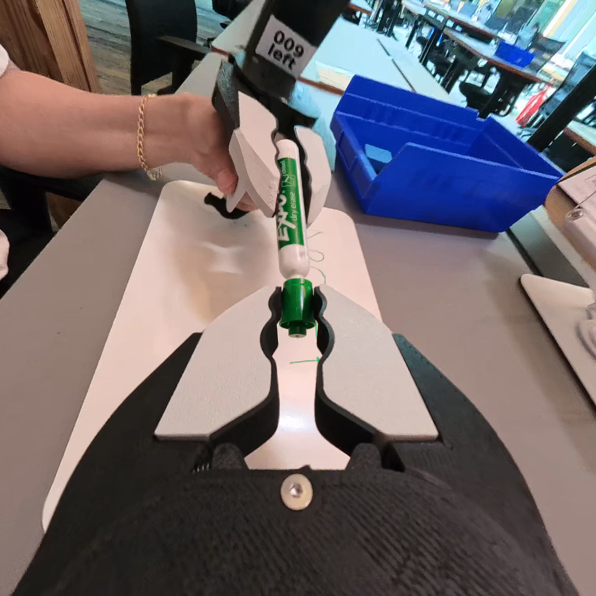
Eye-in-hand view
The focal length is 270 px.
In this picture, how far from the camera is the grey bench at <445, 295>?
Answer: Around 32.6 cm.
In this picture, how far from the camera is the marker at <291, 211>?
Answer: Around 15.3 cm.
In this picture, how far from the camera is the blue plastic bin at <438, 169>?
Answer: Around 33.0 cm.
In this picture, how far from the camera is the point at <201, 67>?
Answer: Around 54.0 cm.
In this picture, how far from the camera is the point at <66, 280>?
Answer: Around 21.0 cm.
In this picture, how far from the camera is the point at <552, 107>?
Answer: Around 383.6 cm.
